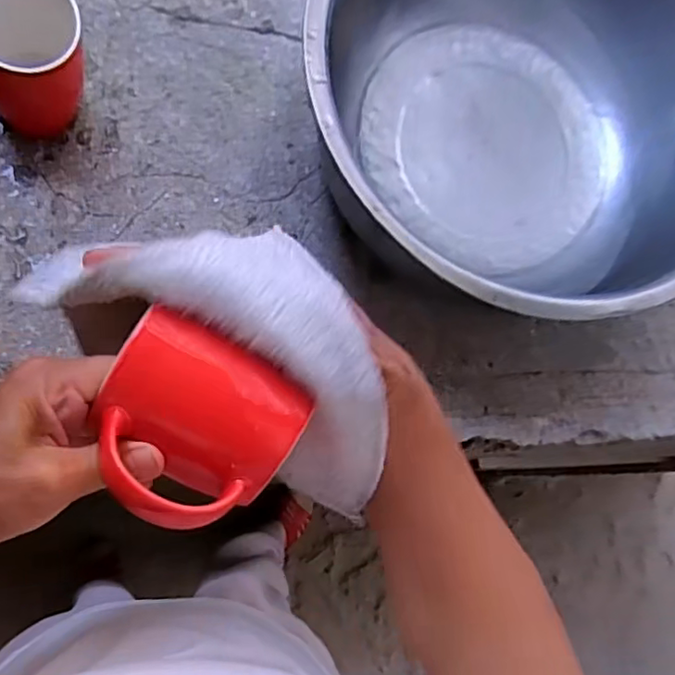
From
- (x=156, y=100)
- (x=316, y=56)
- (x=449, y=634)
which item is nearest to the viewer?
(x=449, y=634)

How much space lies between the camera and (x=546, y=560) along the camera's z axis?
1235 millimetres

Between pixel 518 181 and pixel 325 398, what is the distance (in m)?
0.414

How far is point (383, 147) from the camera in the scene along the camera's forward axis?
1.898 feet

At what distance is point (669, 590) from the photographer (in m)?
1.326

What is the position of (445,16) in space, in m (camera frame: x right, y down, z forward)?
(0.079, -0.261, 0.627)

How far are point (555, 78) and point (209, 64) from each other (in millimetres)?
305

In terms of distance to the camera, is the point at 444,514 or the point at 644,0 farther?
the point at 644,0

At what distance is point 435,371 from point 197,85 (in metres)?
0.319

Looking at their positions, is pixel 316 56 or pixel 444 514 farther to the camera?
pixel 316 56

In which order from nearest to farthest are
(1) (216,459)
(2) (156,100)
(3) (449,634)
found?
(1) (216,459) < (3) (449,634) < (2) (156,100)

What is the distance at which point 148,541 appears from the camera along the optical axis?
3.553 ft

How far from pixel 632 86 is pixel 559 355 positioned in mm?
233

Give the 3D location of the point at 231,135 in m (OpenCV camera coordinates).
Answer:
(-0.097, -0.164, 0.560)

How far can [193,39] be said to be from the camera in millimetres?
579

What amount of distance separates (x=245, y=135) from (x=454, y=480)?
37.3 cm

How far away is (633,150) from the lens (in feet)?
2.082

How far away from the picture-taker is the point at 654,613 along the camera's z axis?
130.7 centimetres

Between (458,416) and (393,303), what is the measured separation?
4.42 inches

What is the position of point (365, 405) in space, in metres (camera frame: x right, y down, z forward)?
(0.010, 0.031, 0.265)

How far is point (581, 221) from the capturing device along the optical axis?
0.613 m

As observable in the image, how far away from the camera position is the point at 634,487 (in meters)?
1.386

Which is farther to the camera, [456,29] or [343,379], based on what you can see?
[456,29]
